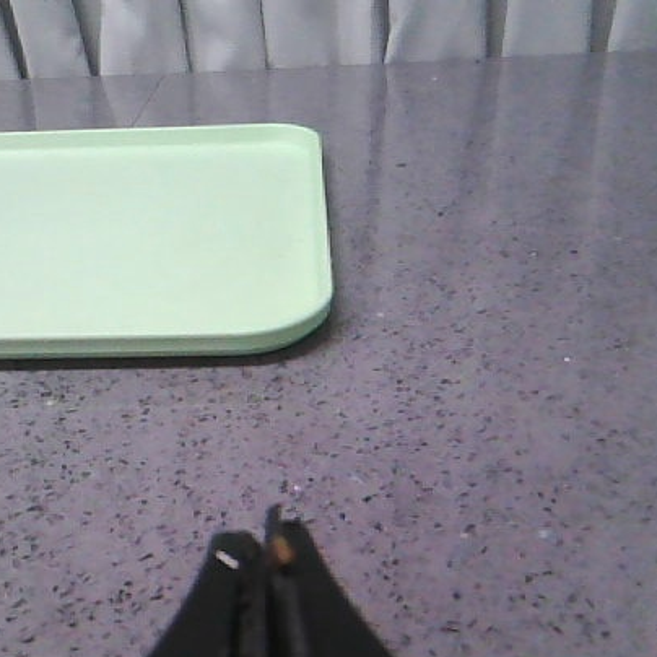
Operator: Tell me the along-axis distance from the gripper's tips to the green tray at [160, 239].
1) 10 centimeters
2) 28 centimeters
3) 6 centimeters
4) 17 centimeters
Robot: 2) 28 centimeters
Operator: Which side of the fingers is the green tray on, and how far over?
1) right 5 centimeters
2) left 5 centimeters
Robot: 2) left 5 centimeters
